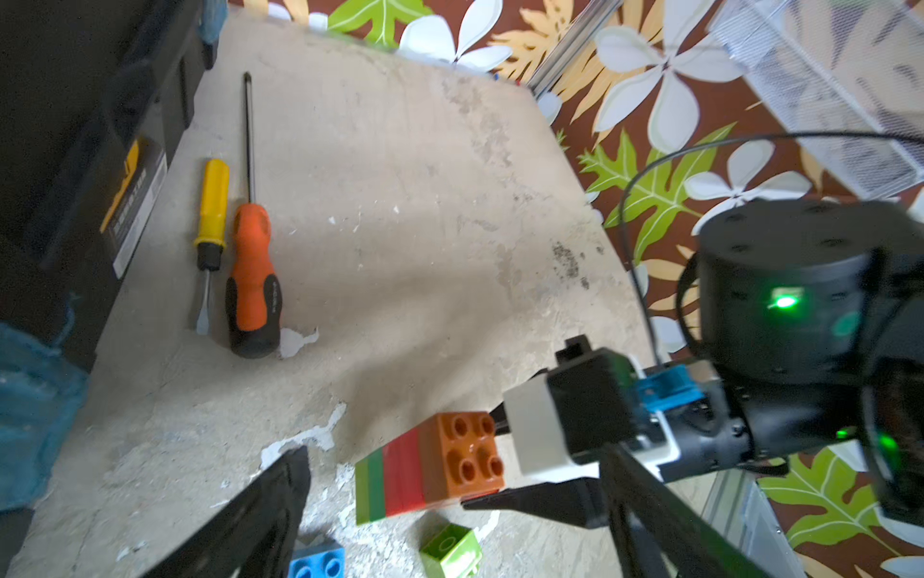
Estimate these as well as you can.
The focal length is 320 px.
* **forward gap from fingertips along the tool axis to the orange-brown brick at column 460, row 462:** 3cm.
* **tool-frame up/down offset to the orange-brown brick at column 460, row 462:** 4cm down.
